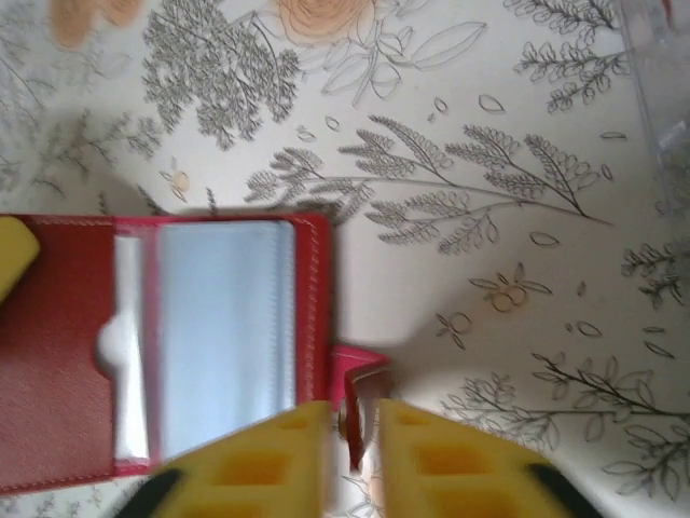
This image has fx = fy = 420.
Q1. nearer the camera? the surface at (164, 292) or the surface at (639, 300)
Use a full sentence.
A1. Between the surface at (164, 292) and the surface at (639, 300), the lens is nearest to the surface at (639, 300).

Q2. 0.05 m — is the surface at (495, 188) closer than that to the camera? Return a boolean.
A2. false

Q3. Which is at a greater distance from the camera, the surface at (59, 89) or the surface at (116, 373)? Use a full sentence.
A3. Checking the surface at (59, 89) against the surface at (116, 373), the farther from the camera turns out to be the surface at (59, 89).

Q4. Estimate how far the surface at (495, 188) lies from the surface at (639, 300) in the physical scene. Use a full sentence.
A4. The vector from the surface at (639, 300) to the surface at (495, 188) has a length of 0.042 m.

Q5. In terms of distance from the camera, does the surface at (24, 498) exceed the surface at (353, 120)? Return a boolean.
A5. true

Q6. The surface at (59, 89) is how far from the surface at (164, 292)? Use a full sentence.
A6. In the real scene, the surface at (164, 292) and the surface at (59, 89) are separated by 0.135 m, point to point.

